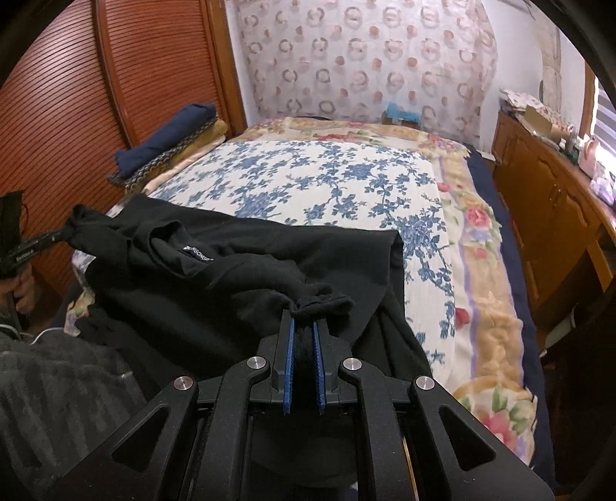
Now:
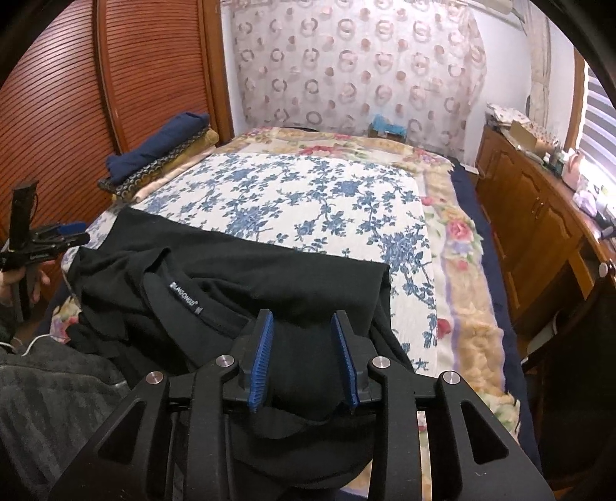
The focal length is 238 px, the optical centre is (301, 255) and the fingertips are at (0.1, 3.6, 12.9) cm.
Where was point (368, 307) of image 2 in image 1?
[376, 289]
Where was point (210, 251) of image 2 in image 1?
[218, 229]
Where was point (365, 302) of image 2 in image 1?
[373, 283]
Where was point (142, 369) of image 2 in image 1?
[148, 360]
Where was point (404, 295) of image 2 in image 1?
[420, 280]
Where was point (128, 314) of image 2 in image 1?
[136, 304]
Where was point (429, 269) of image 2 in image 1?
[446, 254]
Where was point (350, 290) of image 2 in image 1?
[356, 268]
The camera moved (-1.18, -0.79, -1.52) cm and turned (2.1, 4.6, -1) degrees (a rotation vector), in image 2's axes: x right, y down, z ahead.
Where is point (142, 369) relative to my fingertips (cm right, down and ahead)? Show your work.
Match in image 1: (148, 360)
Lens distortion: too large to triangulate
Depth by eye: about 21.5 cm
Right of the camera: about -19.2 cm
Down from the camera: about 13.8 cm
From the fingertips = (right, down, depth) - fingertips = (-19.2, 13.8, 21.5) - (0.1, 3.6, 12.9) = (-19.3, 10.2, 8.6) cm
Would the fingertips close on that exact spot? no
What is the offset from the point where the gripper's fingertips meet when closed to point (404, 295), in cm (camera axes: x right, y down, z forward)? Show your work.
Match in image 1: (420, 280)
Lens distortion: small
Without the rotation = (420, 280) rotated by (-2.1, -4.6, 1) degrees = (397, 290)
Parallax in x = 397 - 404 = -7 px, too small to triangulate
Depth by eye: about 24.9 cm
Right of the camera: about 11.7 cm
Down from the camera: about 4.5 cm
From the fingertips = (right, down, depth) - fingertips = (11.7, 4.5, 24.9) - (0.1, 3.6, 12.9) = (11.6, 0.9, 12.0) cm
Would the fingertips close on that exact spot? no
